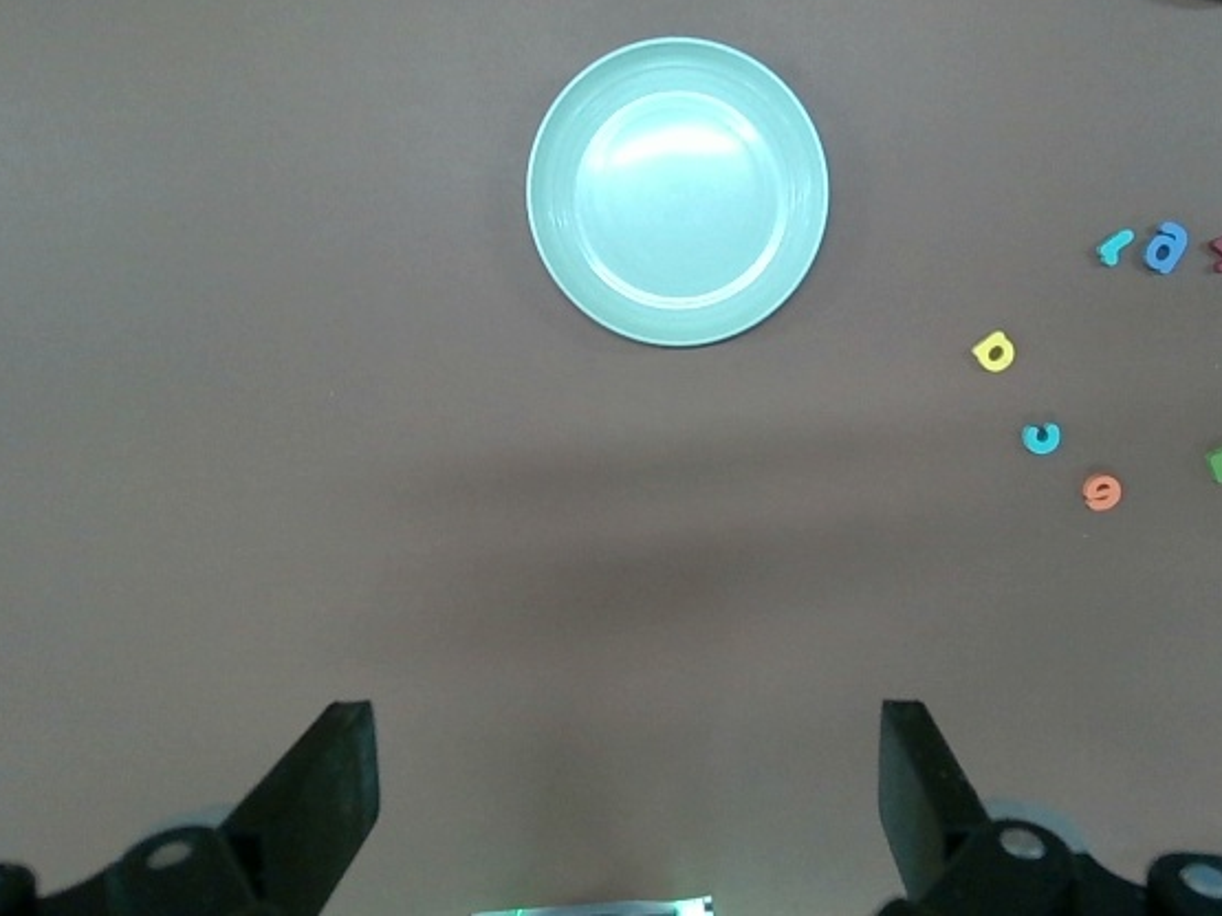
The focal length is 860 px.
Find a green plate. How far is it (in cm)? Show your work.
Pixel: (674, 177)
Edge pixels: (678, 38), (678, 344)
Size in pixels = 344 − 38 = 306 px
Real size ≈ 19.8 cm
Depth = focal length × real size ÷ size in pixels = 860 × 19.8 ÷ 306 = 55.6 cm
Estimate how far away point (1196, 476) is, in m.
0.63
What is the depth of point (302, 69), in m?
0.56
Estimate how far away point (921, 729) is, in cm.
13.4
